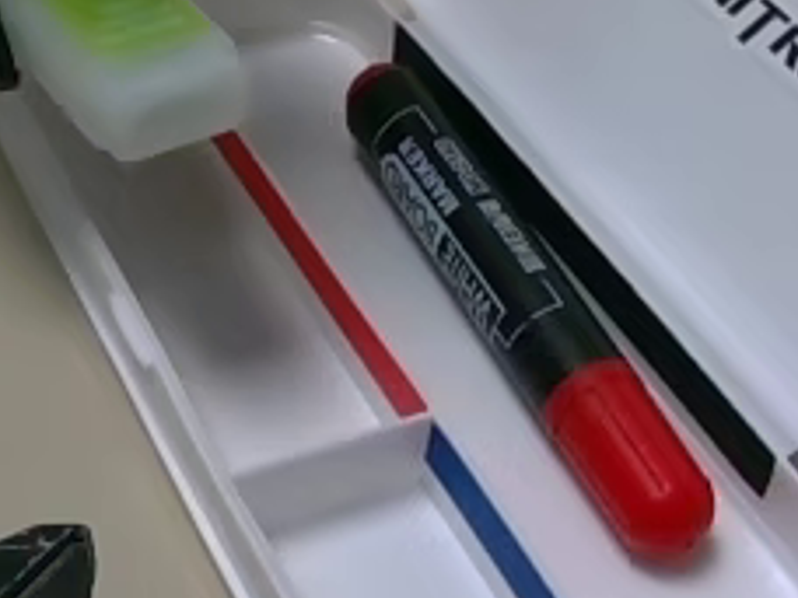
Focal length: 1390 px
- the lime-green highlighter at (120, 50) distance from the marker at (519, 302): 7.8 cm
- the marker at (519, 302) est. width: 1.7 cm
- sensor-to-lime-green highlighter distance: 19.9 cm
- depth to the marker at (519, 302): 23.6 cm
